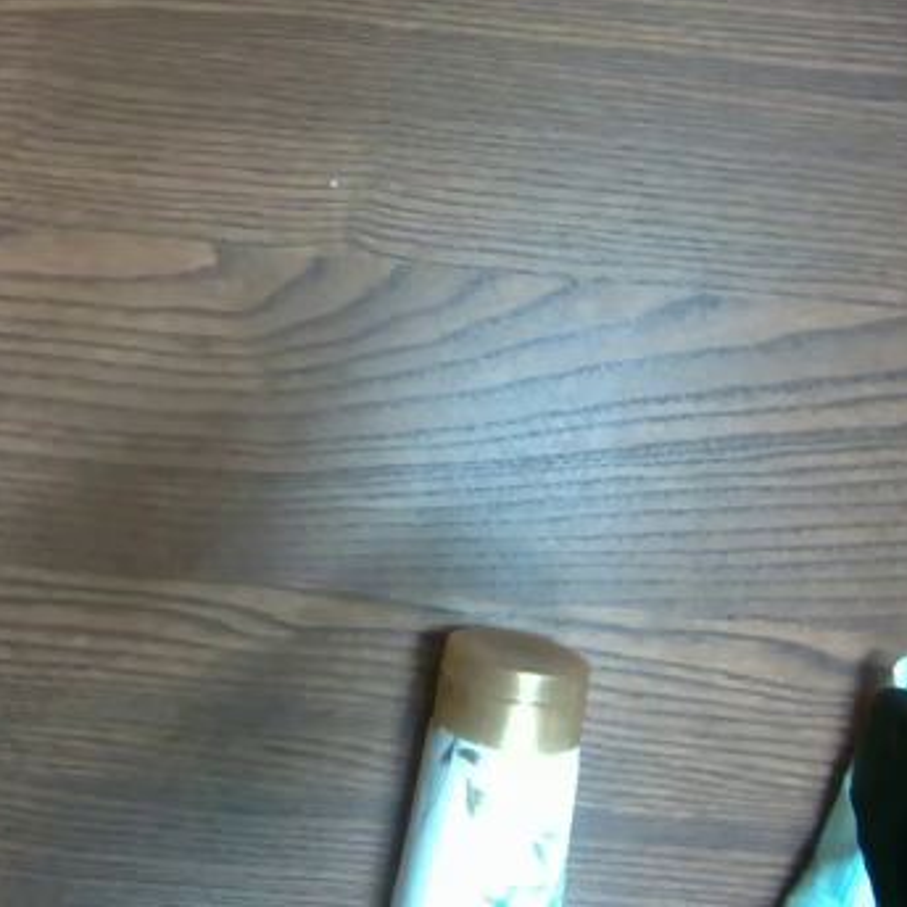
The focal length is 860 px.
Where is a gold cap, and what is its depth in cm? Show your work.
Position in the image: (510, 681)
Opposite edges: (442, 678), (584, 703)
Span in pixels = sqrt((584 - 442)^2 + (703 - 678)^2) = 144 px
True span ≈ 4.5 cm
Depth = focal length * true span / span in pixels = 860 * 4.5 / 144 = 26.9 cm
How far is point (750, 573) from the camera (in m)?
0.311
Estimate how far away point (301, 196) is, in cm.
31.3
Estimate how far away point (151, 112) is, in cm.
31.3
